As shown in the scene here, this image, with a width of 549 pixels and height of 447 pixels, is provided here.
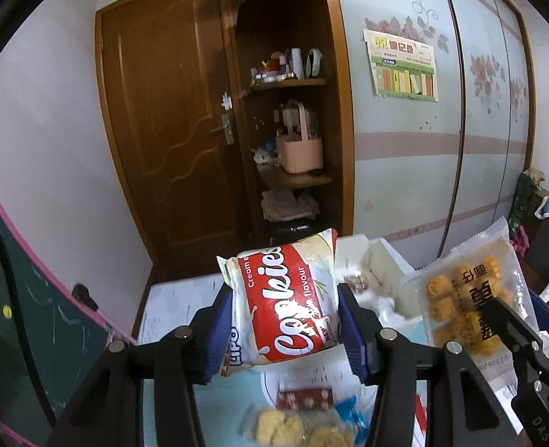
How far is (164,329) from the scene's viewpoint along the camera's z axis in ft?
1.414

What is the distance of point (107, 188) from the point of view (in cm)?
114.4

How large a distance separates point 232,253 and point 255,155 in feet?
2.617

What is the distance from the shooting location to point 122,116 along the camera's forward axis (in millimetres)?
1135

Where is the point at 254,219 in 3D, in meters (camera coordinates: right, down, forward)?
(-0.141, -0.025, 1.620)

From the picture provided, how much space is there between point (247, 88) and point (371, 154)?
0.822 meters

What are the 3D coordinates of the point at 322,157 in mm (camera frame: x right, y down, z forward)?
(219, -301, 1021)

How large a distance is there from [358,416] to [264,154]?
1.273 m

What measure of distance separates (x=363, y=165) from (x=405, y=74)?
47.1cm

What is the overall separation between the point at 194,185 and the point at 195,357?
4.954 ft

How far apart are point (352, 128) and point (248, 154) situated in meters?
0.763

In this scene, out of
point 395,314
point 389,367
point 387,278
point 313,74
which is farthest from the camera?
point 313,74

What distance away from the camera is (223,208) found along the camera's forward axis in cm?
157.5

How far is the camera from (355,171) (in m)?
0.912

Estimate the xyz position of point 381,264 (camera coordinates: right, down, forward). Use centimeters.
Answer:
(22.9, 8.8, 45.5)

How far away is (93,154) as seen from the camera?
39.43 inches

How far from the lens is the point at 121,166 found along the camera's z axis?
4.171ft

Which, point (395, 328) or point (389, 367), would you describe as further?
point (395, 328)

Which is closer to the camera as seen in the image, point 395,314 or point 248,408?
point 248,408

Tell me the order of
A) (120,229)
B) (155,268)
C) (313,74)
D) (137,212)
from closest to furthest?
(313,74), (120,229), (137,212), (155,268)

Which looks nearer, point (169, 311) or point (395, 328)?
point (395, 328)

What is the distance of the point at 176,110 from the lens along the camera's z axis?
3.974 ft

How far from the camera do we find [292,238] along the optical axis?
4.199ft
